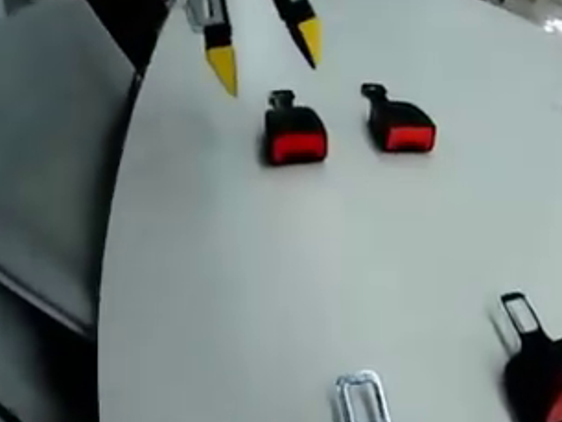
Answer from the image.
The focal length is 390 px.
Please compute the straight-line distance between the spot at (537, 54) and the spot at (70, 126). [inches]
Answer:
35.5
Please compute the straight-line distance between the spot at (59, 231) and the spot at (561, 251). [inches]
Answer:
15.7
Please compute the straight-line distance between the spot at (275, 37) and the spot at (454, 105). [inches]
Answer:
13.8
